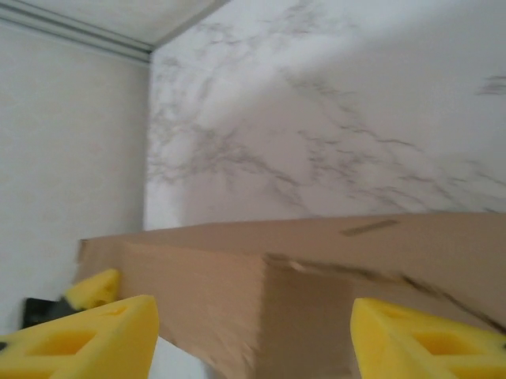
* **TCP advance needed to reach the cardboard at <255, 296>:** 1.9 centimeters
